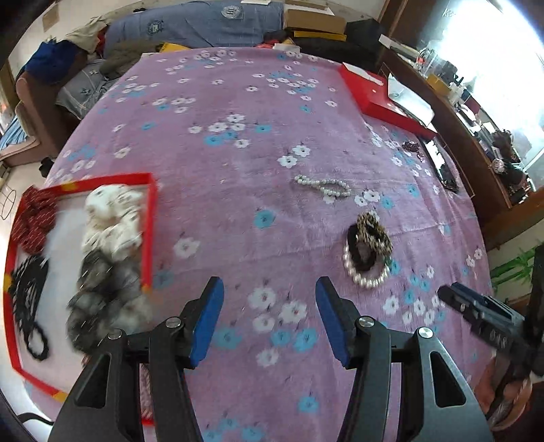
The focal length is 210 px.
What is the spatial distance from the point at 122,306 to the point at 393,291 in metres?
0.291

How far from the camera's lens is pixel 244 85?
13.57 inches

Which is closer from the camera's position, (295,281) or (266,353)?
(266,353)

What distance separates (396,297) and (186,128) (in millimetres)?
374

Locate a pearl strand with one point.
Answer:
[323, 185]

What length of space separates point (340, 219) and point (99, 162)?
356 mm

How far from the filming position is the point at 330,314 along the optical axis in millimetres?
87

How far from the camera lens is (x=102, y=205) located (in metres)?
0.160

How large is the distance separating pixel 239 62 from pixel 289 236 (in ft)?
1.528

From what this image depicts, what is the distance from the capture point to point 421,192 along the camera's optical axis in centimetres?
30.4

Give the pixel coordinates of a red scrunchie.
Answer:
[32, 218]

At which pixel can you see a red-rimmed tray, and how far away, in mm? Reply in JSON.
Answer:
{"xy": [150, 235], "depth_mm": 189}

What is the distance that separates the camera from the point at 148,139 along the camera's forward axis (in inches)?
9.98

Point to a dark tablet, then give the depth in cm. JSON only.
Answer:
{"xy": [440, 167], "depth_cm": 35.2}

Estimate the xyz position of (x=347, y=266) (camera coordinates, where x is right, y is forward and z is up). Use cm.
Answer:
(8.6, 22.2, -4.3)

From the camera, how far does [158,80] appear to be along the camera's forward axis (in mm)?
328

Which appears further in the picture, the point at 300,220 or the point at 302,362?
the point at 300,220

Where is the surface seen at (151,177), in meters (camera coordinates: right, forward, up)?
(-0.130, 0.197, 0.054)

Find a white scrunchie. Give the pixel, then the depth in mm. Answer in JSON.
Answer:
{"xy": [112, 218], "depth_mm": 168}

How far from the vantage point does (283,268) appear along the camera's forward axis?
0.212 m

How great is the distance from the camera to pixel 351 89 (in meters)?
0.409

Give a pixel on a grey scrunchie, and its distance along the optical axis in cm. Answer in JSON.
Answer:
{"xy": [102, 299], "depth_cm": 12.6}
